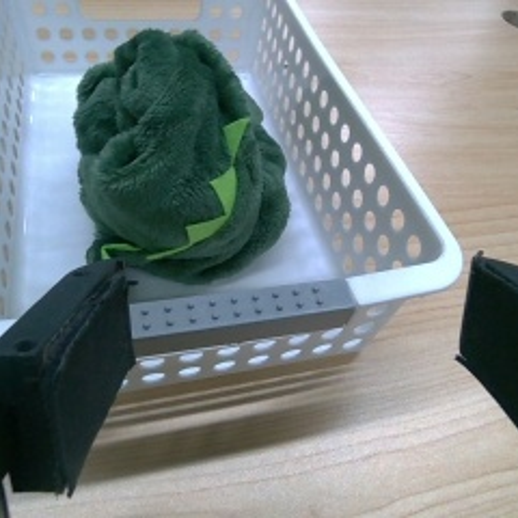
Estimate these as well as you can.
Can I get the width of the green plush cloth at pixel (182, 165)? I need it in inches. approx. 3.9 inches
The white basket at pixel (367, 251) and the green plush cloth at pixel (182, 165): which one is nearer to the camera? the green plush cloth
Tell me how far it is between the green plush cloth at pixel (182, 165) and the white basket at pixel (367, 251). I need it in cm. approx. 9.5 centimeters
